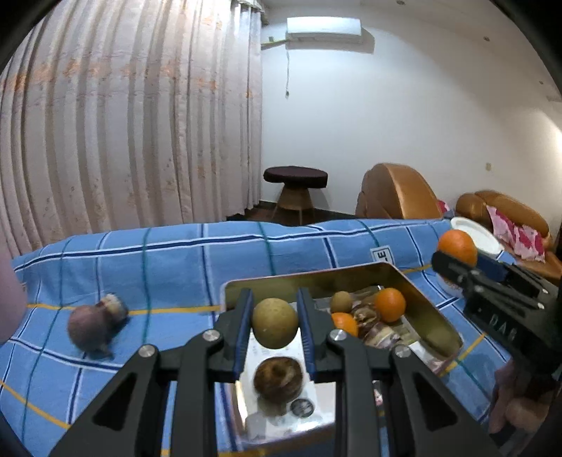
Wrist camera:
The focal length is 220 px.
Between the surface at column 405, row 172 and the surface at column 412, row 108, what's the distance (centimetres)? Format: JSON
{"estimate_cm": 129.4}
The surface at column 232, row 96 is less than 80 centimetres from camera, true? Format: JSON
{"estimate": false}
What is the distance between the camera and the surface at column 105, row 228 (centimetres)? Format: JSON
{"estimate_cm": 82.7}
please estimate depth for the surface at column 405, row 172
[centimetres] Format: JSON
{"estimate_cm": 112.2}
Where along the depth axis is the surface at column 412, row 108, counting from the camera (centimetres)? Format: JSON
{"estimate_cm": 163.0}
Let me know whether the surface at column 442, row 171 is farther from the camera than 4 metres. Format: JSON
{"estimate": false}
